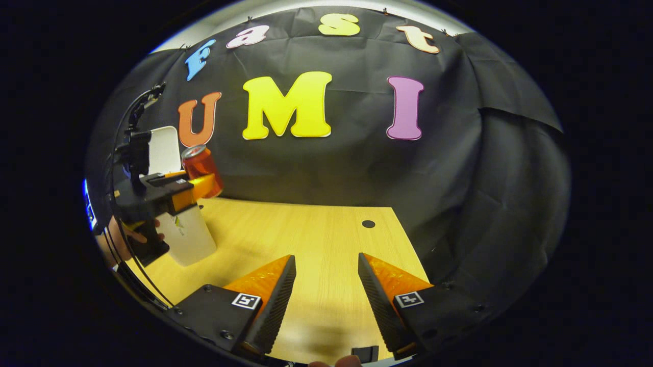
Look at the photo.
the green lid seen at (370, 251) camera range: Not in view.
pixel of the wooden desk: (306, 239)
